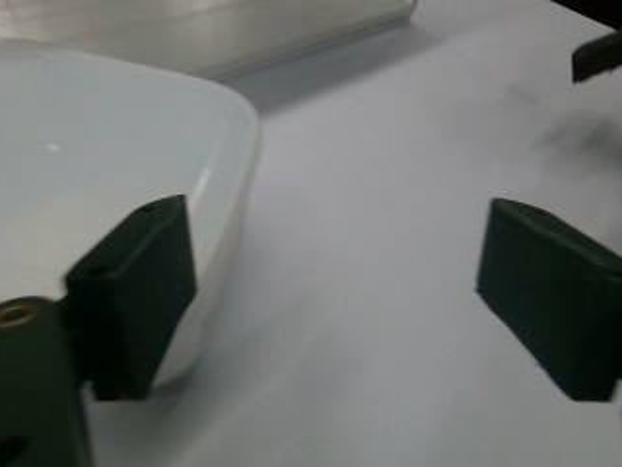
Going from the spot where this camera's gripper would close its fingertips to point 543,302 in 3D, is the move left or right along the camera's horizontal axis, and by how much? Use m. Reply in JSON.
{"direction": "right", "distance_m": 0.038}

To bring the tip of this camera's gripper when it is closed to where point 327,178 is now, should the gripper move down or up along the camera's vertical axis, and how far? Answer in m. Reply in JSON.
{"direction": "up", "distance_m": 0.034}

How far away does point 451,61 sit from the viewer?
1.196 ft

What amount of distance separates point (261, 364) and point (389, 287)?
7.2 cm

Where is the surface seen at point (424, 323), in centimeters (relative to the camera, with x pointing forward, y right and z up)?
(19.2, 5.2, -4.1)

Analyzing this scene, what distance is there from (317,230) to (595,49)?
22.9 centimetres

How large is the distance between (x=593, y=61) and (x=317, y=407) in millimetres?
289

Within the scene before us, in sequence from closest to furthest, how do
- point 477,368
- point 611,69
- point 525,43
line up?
point 477,368
point 611,69
point 525,43

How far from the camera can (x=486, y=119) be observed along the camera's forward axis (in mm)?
314

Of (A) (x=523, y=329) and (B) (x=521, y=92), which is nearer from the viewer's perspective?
(A) (x=523, y=329)

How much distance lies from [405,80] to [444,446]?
0.263 m

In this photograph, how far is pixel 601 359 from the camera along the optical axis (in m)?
0.078

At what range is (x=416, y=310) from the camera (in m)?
0.196

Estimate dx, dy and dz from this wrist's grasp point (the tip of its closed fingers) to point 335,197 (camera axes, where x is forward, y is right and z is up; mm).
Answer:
(123, 4, 22)

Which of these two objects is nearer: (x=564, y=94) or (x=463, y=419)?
(x=463, y=419)

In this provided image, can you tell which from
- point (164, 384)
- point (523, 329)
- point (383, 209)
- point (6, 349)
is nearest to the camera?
point (6, 349)

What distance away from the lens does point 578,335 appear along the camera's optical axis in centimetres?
7.8

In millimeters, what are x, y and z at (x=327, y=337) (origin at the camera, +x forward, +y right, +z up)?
(180, 7, -44)

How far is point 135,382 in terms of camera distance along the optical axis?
0.244 ft

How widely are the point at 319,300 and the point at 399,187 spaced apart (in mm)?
95

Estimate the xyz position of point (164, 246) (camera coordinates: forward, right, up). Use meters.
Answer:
(0.086, -0.030, -0.003)

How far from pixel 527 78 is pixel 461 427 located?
12.64 inches

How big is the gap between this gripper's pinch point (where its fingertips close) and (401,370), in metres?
0.089

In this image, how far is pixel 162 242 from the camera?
0.281 ft

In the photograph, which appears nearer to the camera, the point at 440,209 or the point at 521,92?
the point at 440,209

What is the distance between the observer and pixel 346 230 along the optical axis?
220 millimetres

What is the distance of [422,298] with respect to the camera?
0.201 metres
